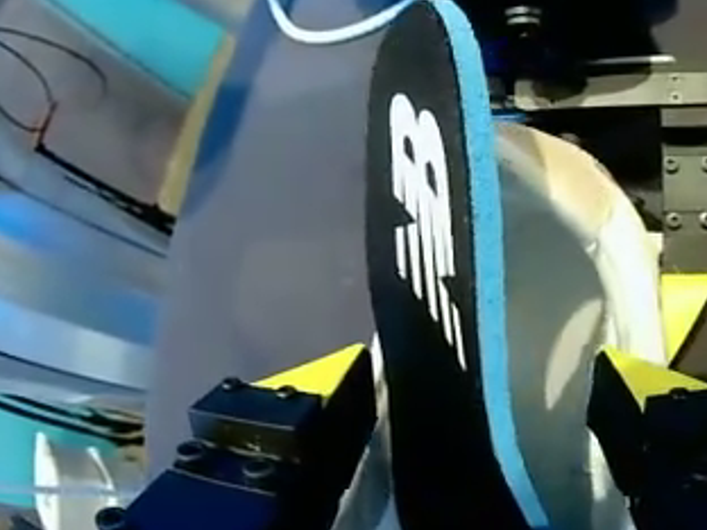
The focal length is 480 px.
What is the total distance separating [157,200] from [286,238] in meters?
2.192

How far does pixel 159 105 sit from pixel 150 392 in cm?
221.0

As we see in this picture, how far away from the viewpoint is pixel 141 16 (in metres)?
2.049

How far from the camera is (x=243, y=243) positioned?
360mm

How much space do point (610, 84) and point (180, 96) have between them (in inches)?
100.21

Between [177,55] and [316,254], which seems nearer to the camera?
[316,254]

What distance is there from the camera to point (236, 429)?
0.278ft

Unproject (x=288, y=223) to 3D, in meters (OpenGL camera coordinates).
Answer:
(-0.045, 0.028, -0.332)

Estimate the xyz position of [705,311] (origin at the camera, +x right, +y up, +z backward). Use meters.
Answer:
(0.140, -0.025, -0.155)

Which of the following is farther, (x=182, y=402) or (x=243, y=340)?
(x=182, y=402)

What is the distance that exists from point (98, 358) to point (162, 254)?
0.743 feet

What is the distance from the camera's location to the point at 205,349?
360 millimetres

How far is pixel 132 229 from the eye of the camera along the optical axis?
76.9 cm

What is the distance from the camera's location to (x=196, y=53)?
7.640 ft

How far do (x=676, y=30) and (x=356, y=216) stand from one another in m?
0.215

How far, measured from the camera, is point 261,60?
43.4 cm

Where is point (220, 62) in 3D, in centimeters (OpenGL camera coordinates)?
(-75.9, 102.1, -232.6)

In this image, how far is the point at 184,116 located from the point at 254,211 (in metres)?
2.282

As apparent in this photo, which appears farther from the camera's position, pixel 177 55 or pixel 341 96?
pixel 177 55

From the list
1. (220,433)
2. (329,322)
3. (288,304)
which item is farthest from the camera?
(288,304)

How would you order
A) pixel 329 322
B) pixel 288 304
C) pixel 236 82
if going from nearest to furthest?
1. pixel 329 322
2. pixel 288 304
3. pixel 236 82

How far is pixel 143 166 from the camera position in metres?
2.215

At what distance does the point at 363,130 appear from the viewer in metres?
0.310
